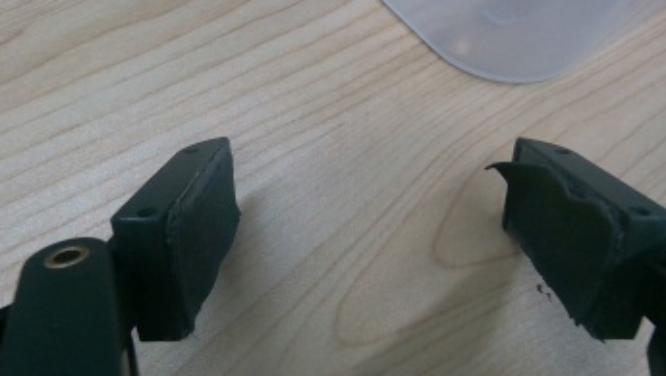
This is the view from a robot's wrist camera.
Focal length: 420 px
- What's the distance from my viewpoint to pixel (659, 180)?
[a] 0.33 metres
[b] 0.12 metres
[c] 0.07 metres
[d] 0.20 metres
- [b]
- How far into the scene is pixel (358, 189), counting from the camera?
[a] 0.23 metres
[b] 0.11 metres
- [b]
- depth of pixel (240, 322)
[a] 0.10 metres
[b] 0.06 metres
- [a]
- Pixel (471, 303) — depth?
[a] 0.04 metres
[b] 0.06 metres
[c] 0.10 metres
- [c]
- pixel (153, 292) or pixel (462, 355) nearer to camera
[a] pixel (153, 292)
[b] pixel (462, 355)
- [a]
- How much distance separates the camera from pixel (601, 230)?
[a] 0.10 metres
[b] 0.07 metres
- [b]
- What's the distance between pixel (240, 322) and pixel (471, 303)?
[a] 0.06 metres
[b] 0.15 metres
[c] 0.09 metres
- [a]
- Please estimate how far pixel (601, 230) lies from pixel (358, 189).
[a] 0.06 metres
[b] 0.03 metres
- [a]
